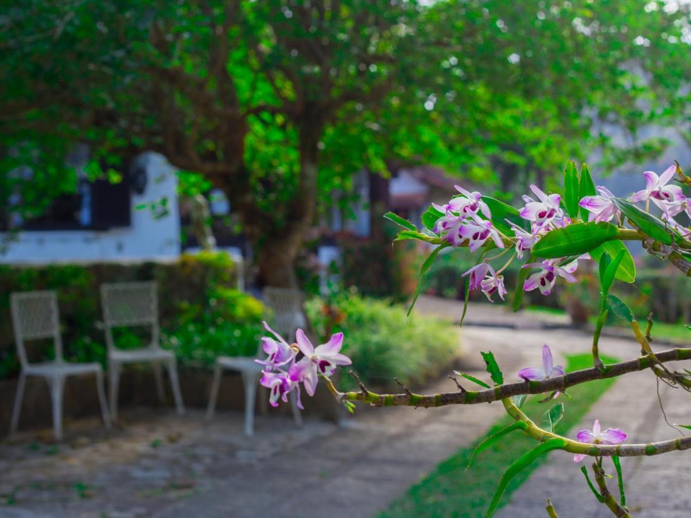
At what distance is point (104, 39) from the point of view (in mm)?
5079

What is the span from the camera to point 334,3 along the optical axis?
6.65 metres

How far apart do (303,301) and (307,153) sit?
1.51m

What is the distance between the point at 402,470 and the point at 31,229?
713 cm

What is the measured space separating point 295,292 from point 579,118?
2.79m

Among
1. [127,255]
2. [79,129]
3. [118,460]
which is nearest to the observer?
[118,460]

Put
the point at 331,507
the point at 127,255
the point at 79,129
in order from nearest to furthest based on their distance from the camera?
the point at 331,507, the point at 79,129, the point at 127,255

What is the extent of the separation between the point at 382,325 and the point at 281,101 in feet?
8.78

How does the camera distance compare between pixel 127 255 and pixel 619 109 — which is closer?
pixel 619 109

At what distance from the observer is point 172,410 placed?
24.5 feet

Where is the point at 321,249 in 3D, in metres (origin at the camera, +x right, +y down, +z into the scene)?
(-0.52, -0.21, 18.20)

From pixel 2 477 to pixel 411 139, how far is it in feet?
15.5

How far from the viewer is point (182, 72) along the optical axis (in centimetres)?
630

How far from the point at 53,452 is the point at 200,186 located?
4.16m

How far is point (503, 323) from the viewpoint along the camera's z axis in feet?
48.8

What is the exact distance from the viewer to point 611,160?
27.2 ft

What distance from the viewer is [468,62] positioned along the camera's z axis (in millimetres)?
6322

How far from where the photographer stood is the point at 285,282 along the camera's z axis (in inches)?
311

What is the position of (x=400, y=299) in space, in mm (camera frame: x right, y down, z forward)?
(766, 562, 11658)

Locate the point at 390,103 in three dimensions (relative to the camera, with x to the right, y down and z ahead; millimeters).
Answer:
(398, -1378, 7376)

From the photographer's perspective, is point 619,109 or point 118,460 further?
point 619,109

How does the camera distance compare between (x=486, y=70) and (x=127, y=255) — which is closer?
(x=486, y=70)

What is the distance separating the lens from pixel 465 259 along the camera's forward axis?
19615mm
